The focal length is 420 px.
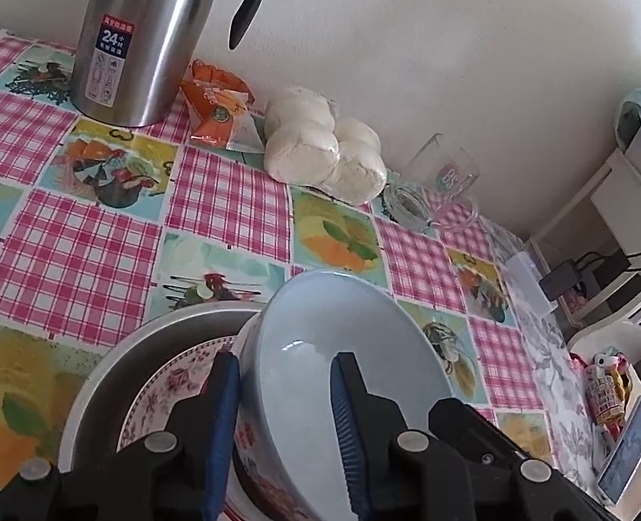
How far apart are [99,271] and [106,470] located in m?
0.249

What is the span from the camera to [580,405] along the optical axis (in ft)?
1.755

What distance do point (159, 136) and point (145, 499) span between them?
1.367 ft

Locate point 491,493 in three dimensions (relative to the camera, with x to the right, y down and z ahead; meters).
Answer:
(0.035, 0.046, 0.067)

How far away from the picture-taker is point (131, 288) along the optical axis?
0.286 meters

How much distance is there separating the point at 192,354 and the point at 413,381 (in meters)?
0.123

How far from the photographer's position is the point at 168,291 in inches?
11.88

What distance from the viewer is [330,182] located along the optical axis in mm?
471

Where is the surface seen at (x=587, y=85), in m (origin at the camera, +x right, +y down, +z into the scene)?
(0.479, -0.302, 0.570)

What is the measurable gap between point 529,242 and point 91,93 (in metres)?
0.830

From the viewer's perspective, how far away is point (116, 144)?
36.6 cm

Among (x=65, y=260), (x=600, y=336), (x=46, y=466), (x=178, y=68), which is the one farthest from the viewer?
(x=600, y=336)

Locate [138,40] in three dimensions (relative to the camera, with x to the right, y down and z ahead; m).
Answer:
(-0.165, -0.207, 0.318)

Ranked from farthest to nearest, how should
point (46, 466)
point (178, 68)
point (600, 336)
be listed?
1. point (600, 336)
2. point (178, 68)
3. point (46, 466)

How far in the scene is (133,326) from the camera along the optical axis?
0.886 ft

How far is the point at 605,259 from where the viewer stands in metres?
0.905

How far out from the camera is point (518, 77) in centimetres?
56.2

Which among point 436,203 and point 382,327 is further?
point 436,203

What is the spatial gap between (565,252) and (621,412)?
43.8 cm

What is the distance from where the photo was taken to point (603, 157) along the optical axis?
0.688 meters

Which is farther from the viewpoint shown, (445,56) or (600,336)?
(600,336)

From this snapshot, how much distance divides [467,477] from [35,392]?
24.8cm

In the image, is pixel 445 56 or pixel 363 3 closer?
pixel 363 3
